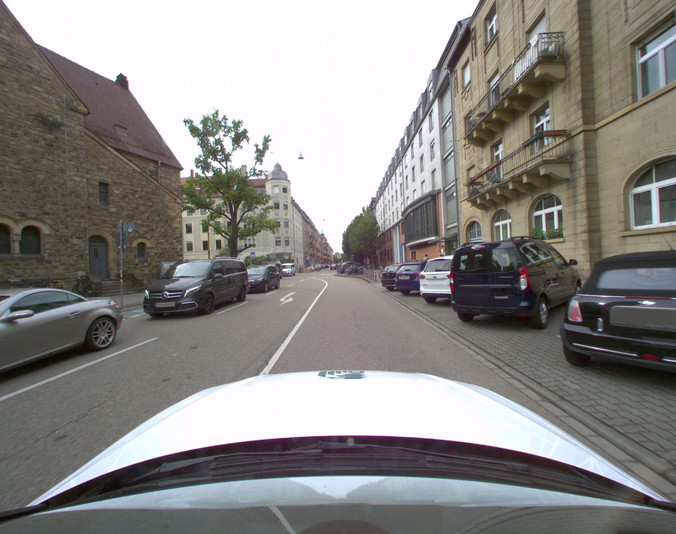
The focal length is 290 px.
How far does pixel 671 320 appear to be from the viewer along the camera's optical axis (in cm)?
289

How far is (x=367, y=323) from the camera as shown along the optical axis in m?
7.21

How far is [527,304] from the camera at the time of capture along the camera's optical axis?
5.32 meters

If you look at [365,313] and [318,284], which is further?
[318,284]

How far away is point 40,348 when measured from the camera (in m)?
4.52

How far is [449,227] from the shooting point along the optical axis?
78.8 feet

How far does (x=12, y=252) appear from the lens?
13.9 m

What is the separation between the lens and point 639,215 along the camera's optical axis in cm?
892

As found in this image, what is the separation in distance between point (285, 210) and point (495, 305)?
54768mm

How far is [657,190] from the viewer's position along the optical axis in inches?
358

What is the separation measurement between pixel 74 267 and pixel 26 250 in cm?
203

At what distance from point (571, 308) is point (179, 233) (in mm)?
24721

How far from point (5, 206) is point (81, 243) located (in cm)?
327

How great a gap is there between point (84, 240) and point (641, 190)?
81.6ft

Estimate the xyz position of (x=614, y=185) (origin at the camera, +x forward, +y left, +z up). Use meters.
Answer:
(9.23, -8.96, 2.62)

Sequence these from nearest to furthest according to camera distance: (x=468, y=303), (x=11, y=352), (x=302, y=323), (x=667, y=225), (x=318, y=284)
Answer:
(x=11, y=352) → (x=468, y=303) → (x=302, y=323) → (x=667, y=225) → (x=318, y=284)

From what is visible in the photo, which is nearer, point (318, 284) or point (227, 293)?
point (227, 293)

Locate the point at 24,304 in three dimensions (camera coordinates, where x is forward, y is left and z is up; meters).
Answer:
(4.62, 5.07, -0.59)

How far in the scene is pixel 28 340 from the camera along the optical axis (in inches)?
170

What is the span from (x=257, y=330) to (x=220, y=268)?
5.14 m

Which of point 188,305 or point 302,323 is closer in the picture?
point 302,323

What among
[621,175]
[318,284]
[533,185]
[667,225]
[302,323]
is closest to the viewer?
[302,323]

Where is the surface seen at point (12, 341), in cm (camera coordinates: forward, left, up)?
(409, 466, -105)
